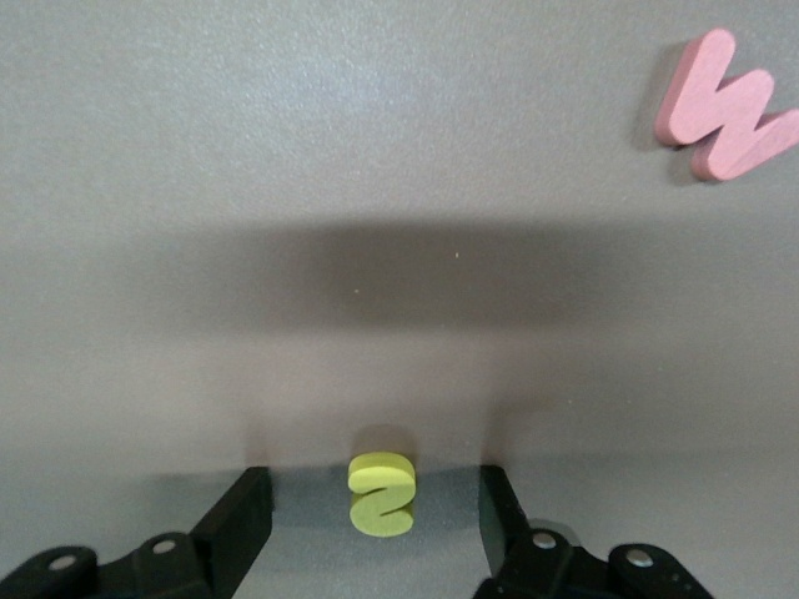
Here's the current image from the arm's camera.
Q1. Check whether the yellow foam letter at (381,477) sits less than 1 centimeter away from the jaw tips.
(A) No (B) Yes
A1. (A)

